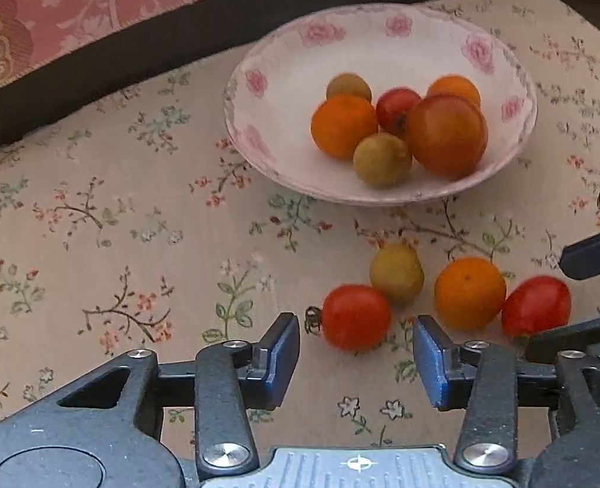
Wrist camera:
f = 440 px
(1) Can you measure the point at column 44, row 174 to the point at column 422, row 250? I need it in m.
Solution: 0.262 meters
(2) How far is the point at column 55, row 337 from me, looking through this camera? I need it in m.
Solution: 0.209 meters
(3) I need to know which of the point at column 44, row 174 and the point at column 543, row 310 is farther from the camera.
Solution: the point at column 44, row 174
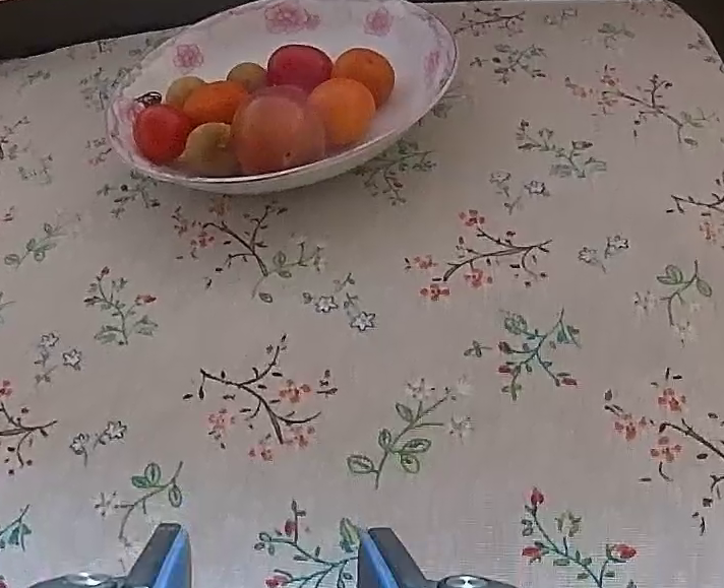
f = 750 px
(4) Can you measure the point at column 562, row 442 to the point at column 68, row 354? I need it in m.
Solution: 0.203 meters
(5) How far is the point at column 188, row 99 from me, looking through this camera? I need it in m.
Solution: 0.371 meters
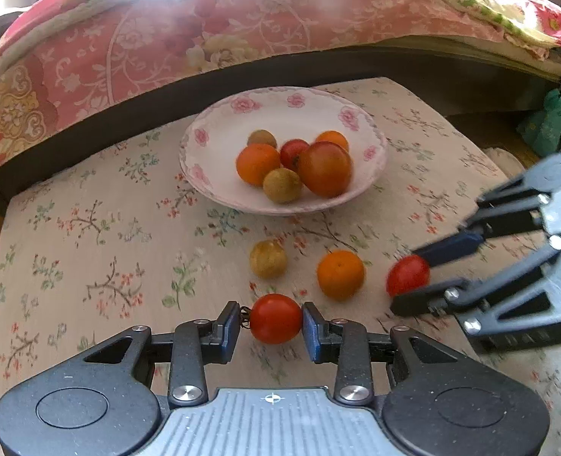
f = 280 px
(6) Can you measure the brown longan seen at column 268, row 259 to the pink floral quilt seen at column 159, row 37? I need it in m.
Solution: 0.271 meters
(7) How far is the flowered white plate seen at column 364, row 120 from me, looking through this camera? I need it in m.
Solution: 0.252 meters
